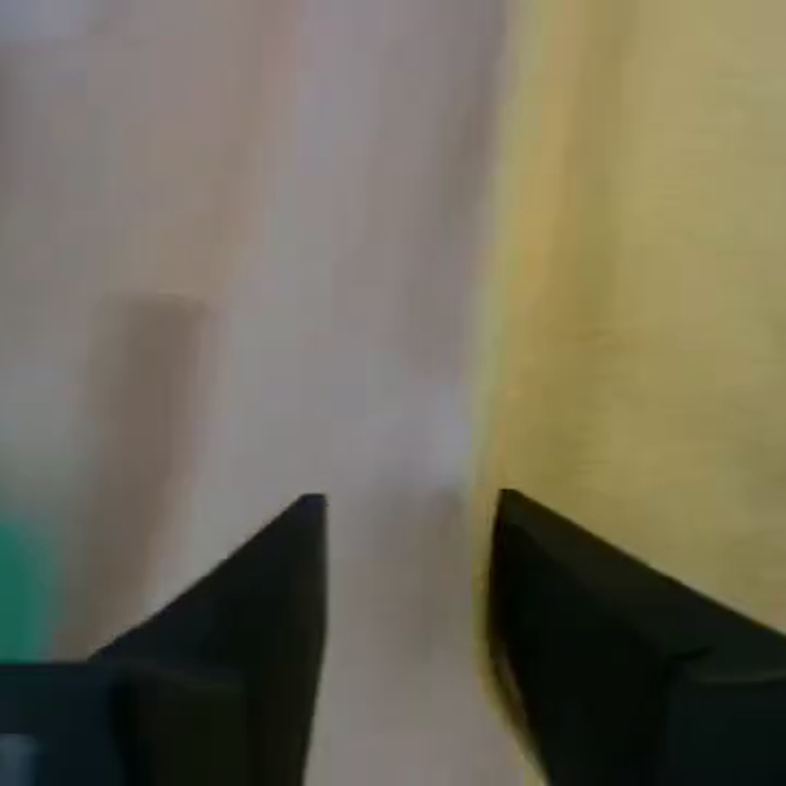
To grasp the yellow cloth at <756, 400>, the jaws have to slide right.
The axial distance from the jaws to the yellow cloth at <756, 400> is 2 cm.
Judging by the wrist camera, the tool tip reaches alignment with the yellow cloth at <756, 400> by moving up.
